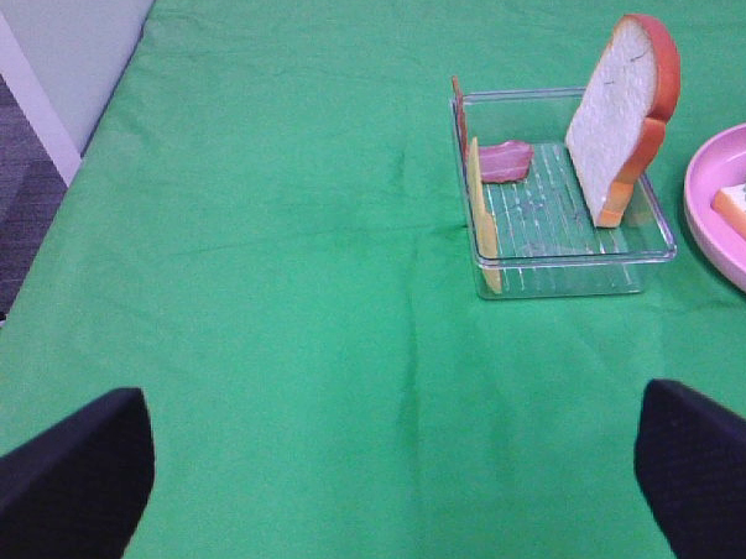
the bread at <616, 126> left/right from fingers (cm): right 16.7
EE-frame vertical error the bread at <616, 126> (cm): up 0.9
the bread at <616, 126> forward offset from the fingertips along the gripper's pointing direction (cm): 34.9
